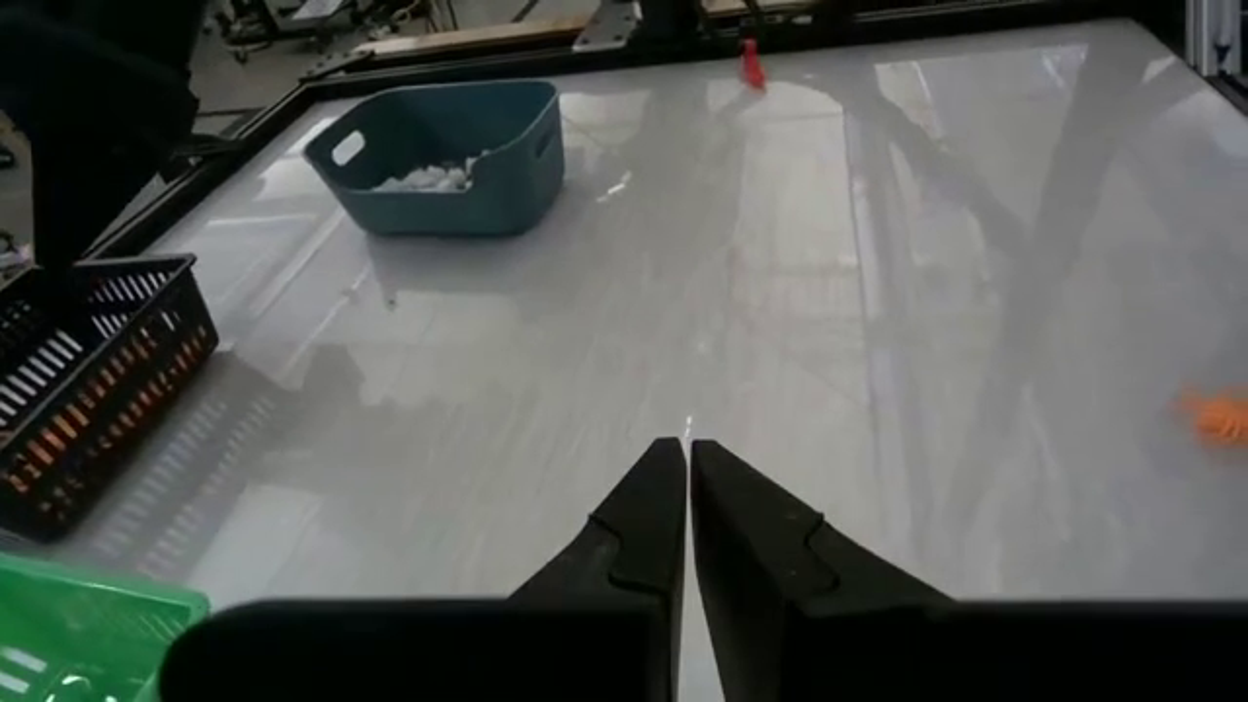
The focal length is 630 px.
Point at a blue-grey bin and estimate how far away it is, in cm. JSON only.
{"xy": [447, 151], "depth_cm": 45.0}
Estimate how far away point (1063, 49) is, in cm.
44.5
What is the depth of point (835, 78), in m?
0.47
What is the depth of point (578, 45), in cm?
55.2
